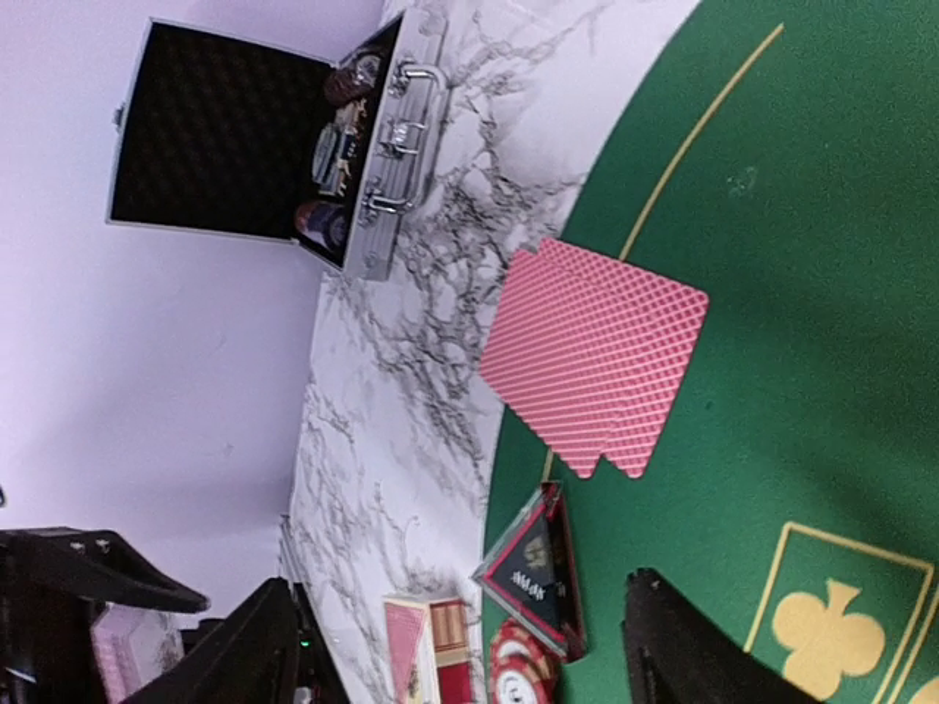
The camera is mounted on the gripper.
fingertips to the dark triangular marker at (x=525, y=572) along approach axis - 6.7 centimeters.
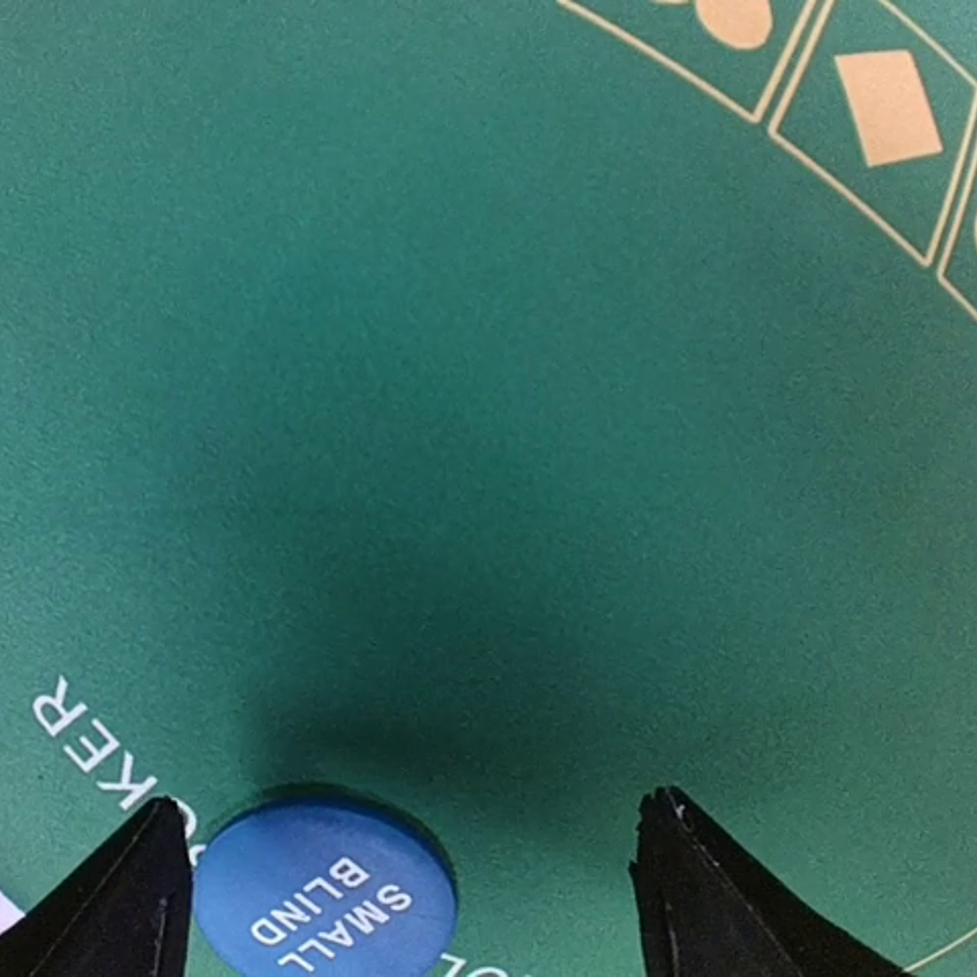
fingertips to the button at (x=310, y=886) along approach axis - 0.6 centimeters.
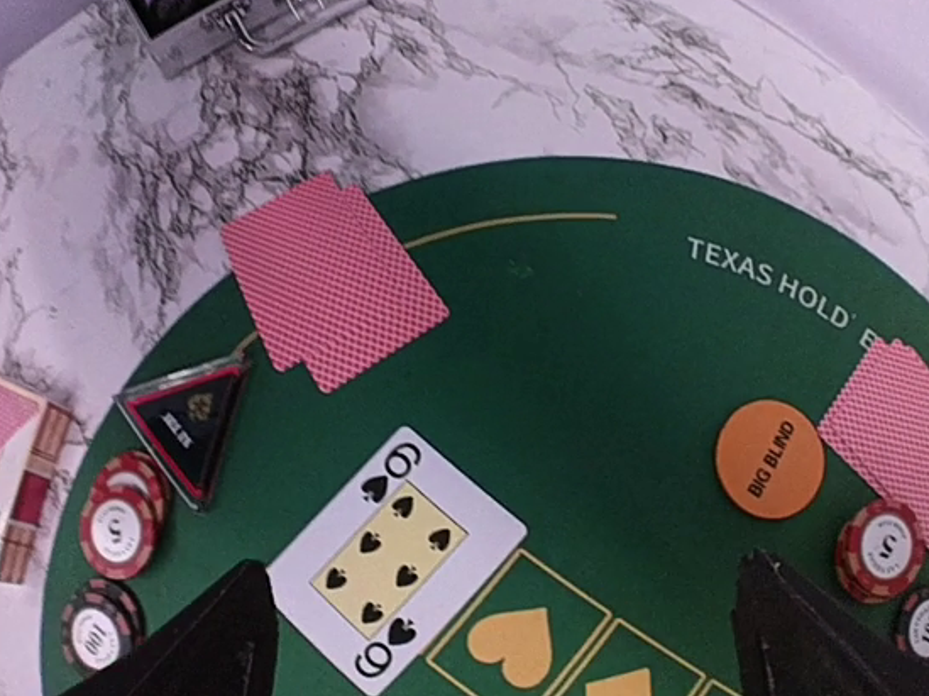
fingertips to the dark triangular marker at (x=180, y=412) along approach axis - 11.6 centimeters.
